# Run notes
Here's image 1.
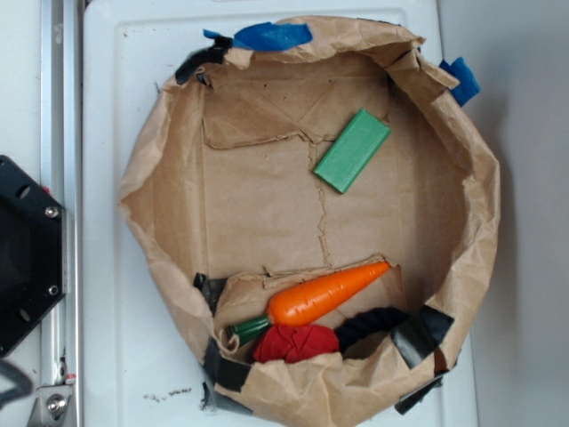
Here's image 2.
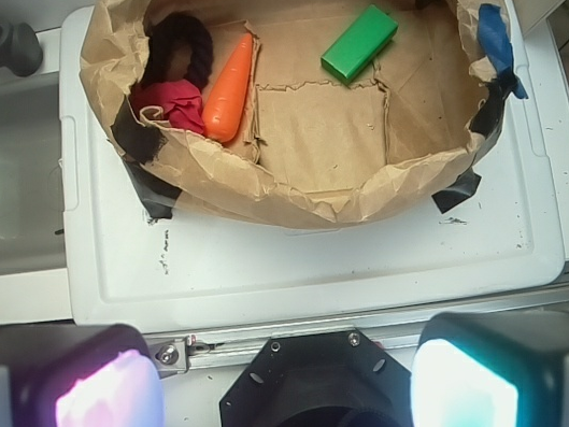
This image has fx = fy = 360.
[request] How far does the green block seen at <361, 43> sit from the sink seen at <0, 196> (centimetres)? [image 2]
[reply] about 36.8 cm
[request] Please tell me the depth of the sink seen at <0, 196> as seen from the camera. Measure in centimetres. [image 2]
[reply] about 33.2 cm
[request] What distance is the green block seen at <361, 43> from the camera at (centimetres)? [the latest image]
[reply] about 28.2 cm
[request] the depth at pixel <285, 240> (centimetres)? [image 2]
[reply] about 28.7 cm
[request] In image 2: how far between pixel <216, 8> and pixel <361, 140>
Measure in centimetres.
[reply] about 16.6 cm
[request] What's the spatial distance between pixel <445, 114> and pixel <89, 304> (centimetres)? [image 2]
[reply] about 33.4 cm
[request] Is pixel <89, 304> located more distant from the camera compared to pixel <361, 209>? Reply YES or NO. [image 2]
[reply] YES
